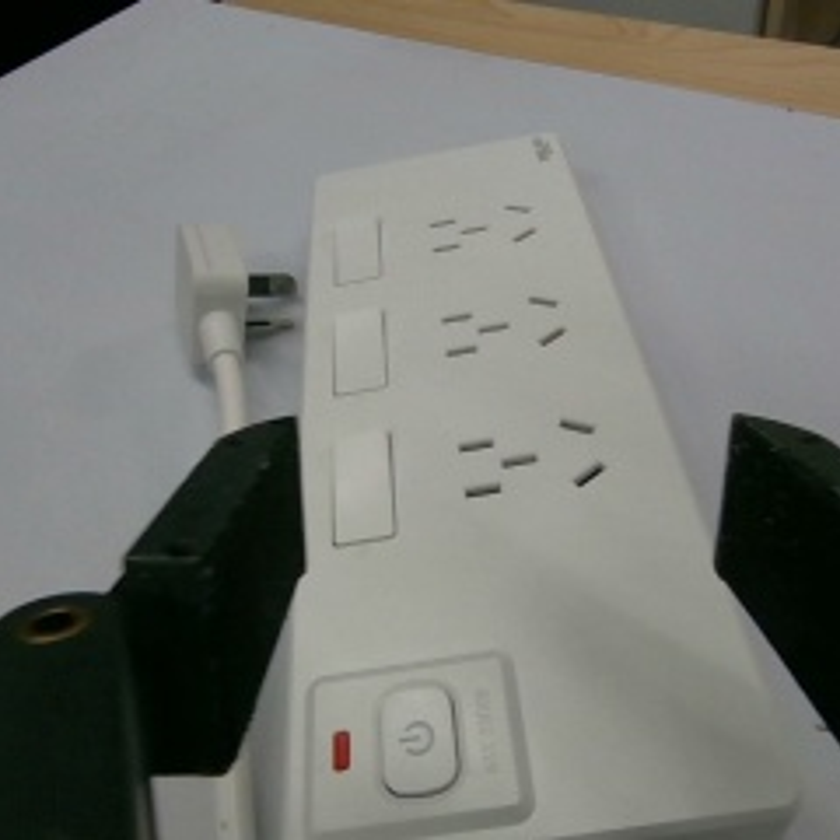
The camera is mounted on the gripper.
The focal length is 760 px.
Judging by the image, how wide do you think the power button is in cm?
1.4 centimetres
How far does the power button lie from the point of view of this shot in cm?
13.1 centimetres
